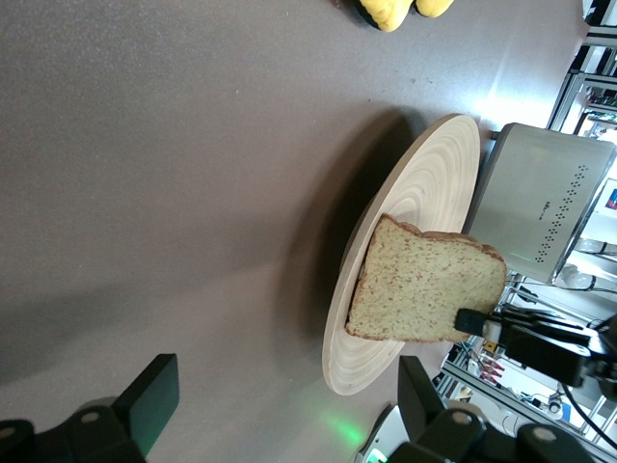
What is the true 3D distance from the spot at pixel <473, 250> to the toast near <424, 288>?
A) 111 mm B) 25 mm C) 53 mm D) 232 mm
C

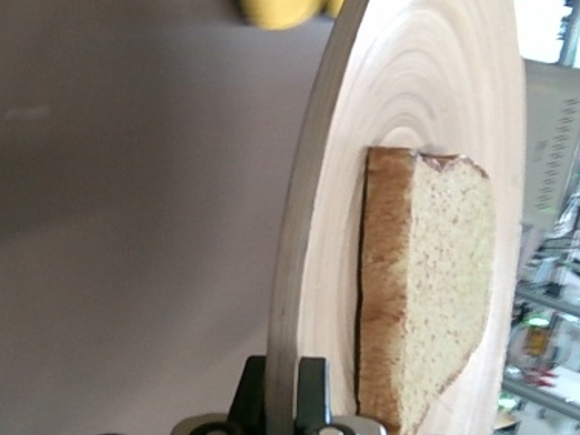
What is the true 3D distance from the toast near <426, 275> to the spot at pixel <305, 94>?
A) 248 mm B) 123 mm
A

